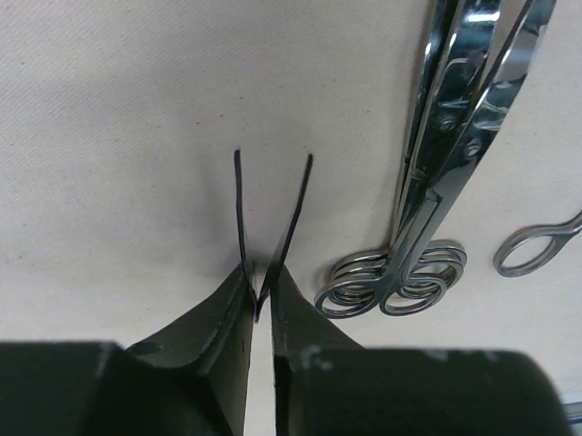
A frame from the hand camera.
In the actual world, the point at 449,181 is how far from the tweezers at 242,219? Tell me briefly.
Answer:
approx 6.1 centimetres
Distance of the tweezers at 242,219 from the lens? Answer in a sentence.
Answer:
That's 12.8 centimetres.
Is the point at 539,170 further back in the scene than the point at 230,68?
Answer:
yes
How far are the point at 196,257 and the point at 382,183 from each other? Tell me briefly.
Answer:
approx 6.6 centimetres
